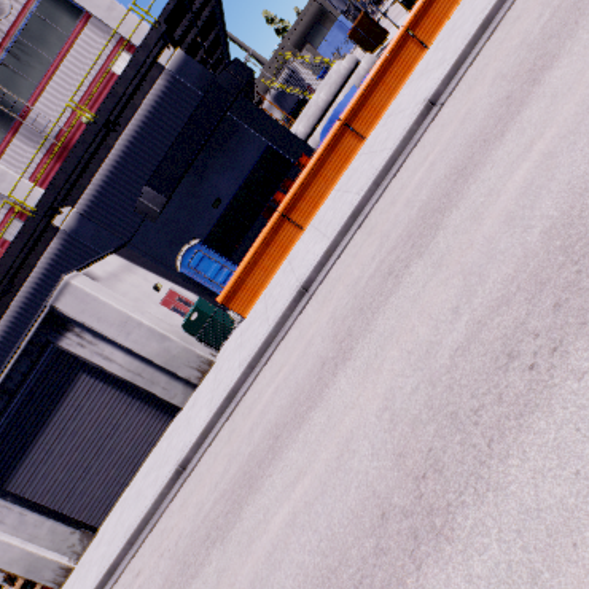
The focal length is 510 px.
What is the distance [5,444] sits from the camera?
55.5ft

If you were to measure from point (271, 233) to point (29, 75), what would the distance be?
13.4m

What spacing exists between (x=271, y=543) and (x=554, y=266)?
14.7ft

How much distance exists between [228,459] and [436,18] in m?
13.5

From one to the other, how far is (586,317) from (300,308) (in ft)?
26.6

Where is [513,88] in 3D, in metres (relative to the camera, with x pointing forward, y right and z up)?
(7.36, 3.37, 3.16)

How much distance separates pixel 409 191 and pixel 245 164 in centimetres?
1503

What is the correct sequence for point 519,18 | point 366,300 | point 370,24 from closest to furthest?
1. point 366,300
2. point 519,18
3. point 370,24

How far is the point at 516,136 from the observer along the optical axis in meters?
6.28

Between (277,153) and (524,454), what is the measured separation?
21.3m

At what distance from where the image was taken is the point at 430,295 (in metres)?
5.95

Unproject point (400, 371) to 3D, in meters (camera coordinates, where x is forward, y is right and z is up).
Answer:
(5.57, 1.20, -0.86)

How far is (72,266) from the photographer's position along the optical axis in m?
23.5

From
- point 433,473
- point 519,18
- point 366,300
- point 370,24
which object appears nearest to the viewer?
point 433,473

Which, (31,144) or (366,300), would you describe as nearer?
(366,300)

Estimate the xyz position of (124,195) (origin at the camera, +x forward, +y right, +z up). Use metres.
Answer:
(22.99, -7.05, 4.28)

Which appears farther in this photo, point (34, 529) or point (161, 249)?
point (161, 249)

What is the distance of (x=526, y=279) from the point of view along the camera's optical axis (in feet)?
14.3

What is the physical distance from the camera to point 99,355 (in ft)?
53.2

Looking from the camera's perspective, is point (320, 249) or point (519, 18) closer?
point (519, 18)

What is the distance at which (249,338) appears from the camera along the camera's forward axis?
1358cm

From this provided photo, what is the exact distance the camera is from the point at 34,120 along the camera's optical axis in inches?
870

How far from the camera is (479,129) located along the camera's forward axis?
7650 mm
